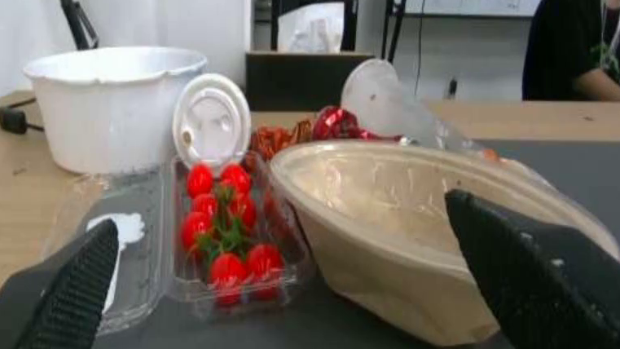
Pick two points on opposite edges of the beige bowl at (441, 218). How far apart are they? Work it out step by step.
Real size ≈ 12.4 cm
Opposite edges: (389, 322), (472, 157)
Size in pixels = sqrt((472 - 389)^2 + (322 - 157)^2) = 185 px
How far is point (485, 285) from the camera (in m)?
0.104
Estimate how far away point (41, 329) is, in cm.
7.9
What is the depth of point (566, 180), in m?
0.464
